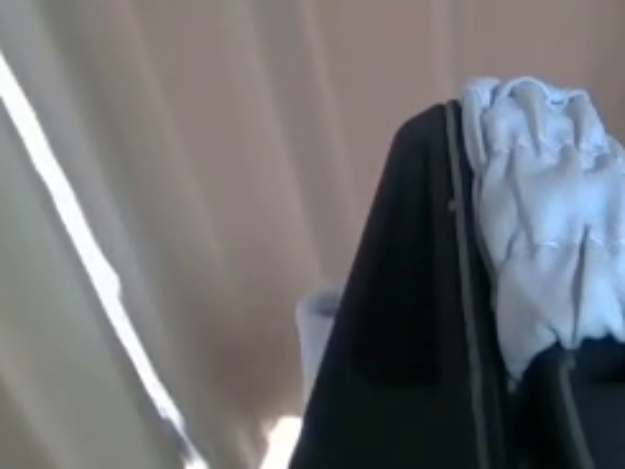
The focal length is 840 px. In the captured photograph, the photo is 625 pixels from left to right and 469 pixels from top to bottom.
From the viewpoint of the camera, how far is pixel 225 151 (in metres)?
0.804

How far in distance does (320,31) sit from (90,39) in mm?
216

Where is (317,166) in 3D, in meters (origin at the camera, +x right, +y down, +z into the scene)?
(0.006, -0.071, 0.860)

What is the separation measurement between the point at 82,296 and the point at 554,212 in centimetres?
75.5

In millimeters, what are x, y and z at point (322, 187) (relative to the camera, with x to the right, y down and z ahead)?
(12, -52, 881)

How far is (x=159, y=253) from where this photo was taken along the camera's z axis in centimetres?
83.1

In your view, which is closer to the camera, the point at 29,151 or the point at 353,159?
the point at 29,151

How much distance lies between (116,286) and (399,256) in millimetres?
754

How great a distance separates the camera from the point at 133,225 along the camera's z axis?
782 mm

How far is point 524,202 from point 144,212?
0.729 m

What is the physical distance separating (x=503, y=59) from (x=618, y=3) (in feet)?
0.543

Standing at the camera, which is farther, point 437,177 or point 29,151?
point 29,151

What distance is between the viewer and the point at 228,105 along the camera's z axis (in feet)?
2.508

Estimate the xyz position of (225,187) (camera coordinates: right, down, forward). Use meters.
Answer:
(-0.084, -0.049, 0.838)

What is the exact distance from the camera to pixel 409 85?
836mm

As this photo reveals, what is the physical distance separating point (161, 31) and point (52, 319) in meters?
0.294

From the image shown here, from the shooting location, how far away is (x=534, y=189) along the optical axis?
0.277ft

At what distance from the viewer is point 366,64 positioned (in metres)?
0.818

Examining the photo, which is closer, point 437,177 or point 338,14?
point 437,177

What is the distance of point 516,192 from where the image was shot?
0.278 feet

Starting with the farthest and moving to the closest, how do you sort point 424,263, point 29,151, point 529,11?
point 529,11, point 29,151, point 424,263

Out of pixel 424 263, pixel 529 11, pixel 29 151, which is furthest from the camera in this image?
pixel 529 11

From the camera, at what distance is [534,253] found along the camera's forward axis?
0.078 meters
